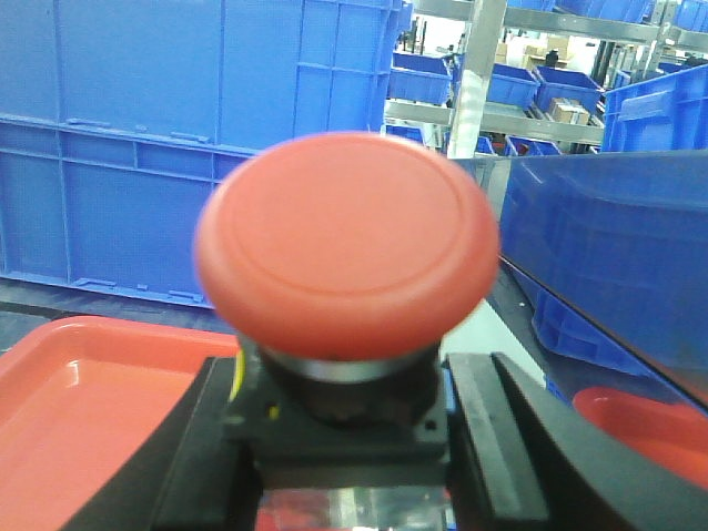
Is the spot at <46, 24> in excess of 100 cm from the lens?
No.
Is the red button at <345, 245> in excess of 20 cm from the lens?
No.
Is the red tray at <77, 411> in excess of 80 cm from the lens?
No.
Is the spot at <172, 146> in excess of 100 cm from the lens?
No.
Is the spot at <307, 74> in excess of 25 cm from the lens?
Yes.
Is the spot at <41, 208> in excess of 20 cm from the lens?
Yes.
